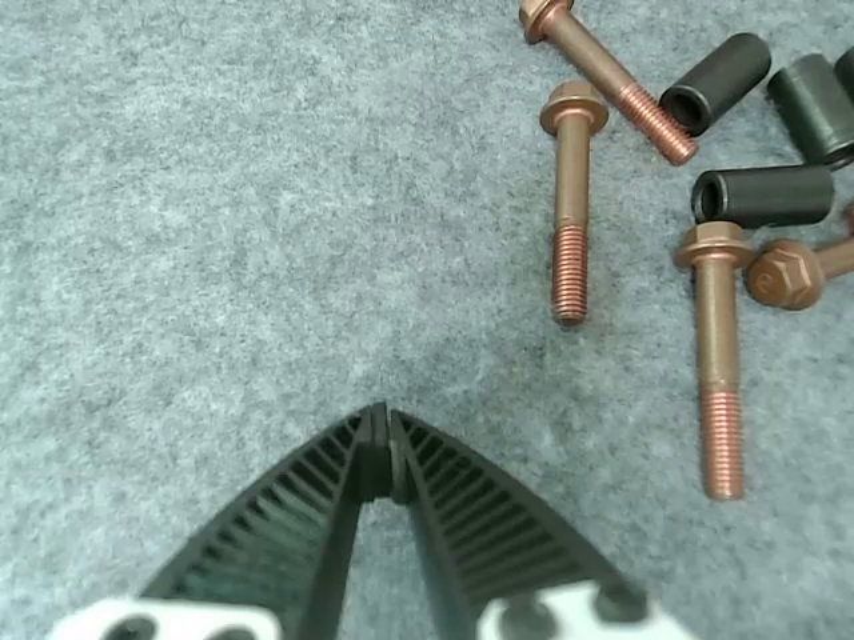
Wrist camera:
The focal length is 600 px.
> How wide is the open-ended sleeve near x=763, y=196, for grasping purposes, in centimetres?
Around 1.6 cm across.
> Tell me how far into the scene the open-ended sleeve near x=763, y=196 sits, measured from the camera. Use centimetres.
Estimated at 17.2 cm.
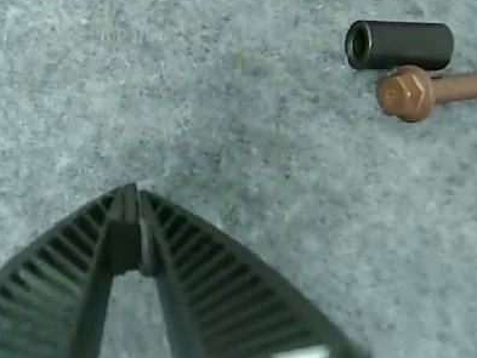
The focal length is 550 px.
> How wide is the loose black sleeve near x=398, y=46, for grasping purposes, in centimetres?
Around 1.6 cm across.
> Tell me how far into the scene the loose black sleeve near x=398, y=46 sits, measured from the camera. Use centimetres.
Estimated at 19.6 cm.
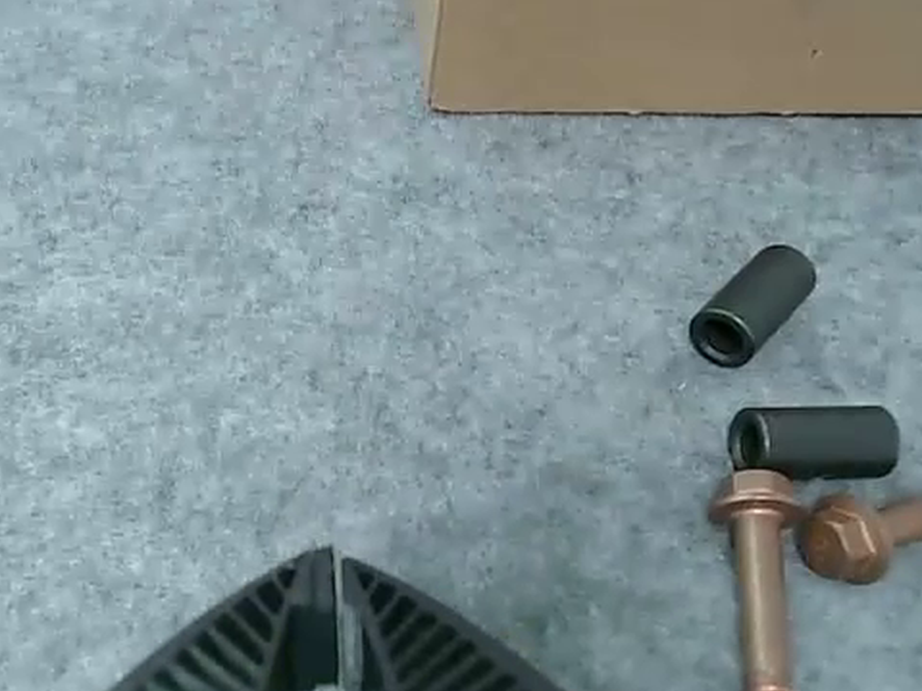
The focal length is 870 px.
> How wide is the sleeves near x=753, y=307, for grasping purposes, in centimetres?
Around 1.8 cm across.
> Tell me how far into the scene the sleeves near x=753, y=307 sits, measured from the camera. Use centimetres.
Estimated at 22.2 cm.
